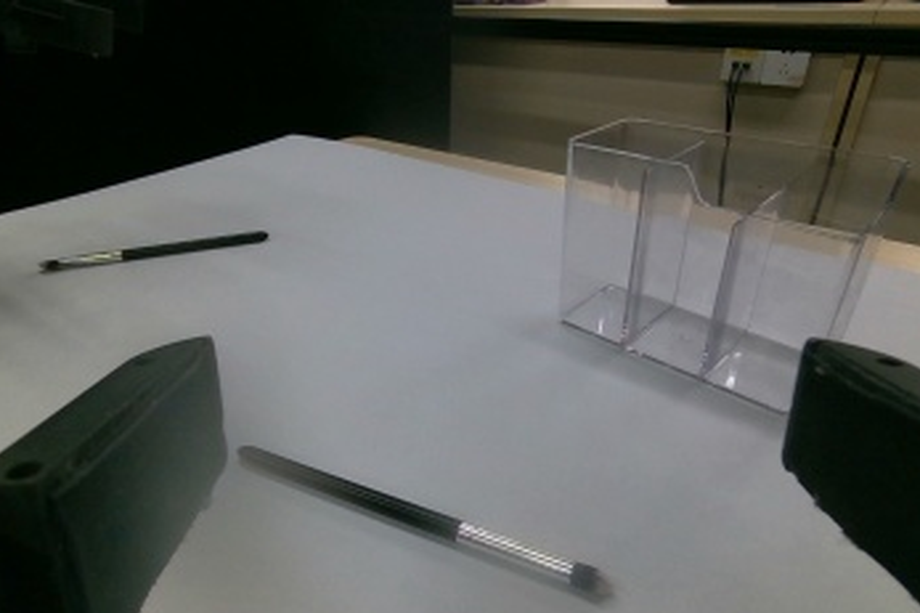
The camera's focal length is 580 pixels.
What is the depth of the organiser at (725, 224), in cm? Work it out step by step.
Actual size ≈ 12.6 cm
Opposite edges: (566, 243), (860, 287)
Size in pixels = √((860 − 566)² + (287 − 243)²) = 297 px
Distance from the camera = focal length × actual size ÷ size in pixels = 580 × 12.6 ÷ 297 = 24.6 cm
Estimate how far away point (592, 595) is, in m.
0.18
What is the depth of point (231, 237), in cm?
42.6
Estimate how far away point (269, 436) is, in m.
0.25
